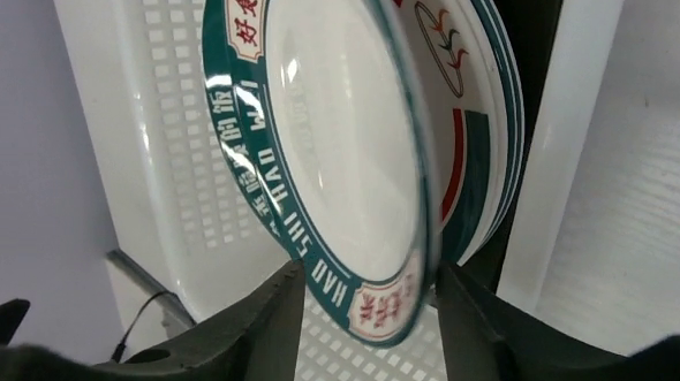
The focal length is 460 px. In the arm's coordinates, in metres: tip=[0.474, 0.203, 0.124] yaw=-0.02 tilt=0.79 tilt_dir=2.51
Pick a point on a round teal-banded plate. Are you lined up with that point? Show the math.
Round teal-banded plate: at (334, 141)
Spot straight below the gripper: (470, 203)
Offset right in the picture: about -0.086 m
Offset up in the picture: about 0.011 m
Picture right, in the arm's axes = (cos(yaw), sin(yaw)) = (cos(-0.02), sin(-0.02)) = (1.000, -0.020)
Picture up, in the arm's axes = (-sin(yaw), cos(yaw)) = (0.020, 1.000)
Move = offset right * picture right + offset up * picture up = -0.086 * (1.000, -0.020) + 0.011 * (0.020, 1.000) = (-0.086, 0.013) m
Target = tip + move = (0.474, 0.203) + (-0.086, 0.013) = (0.388, 0.216) m
Distance to move = sqrt((-0.086)^2 + 0.013^2) = 0.087 m
Lined up (within 0.02 m)? 0.087 >= 0.02, so no
